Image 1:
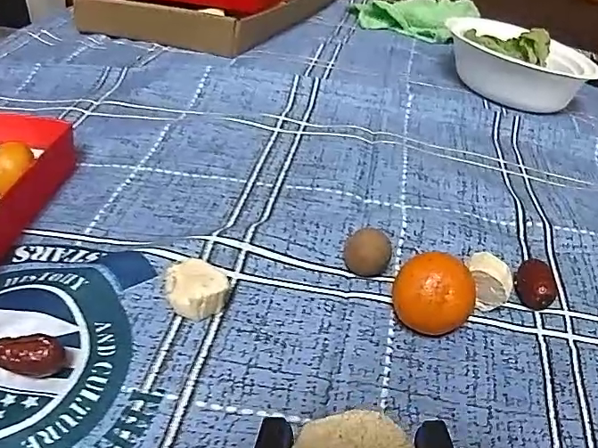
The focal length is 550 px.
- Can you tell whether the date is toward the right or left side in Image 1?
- Right.
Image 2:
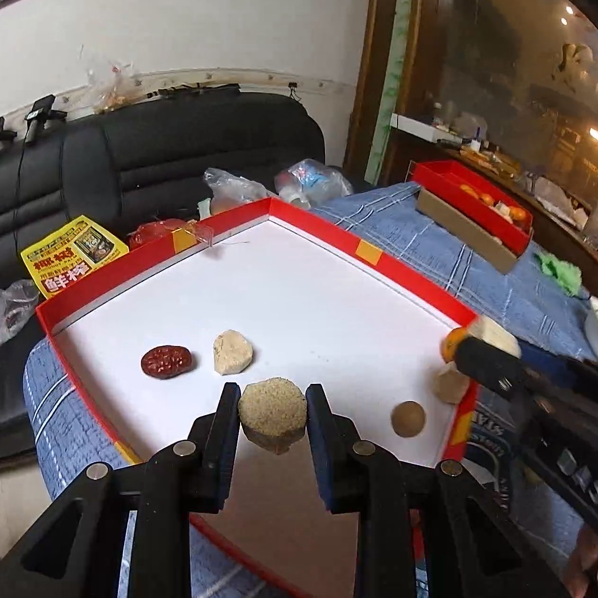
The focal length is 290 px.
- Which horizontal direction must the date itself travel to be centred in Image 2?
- Right.
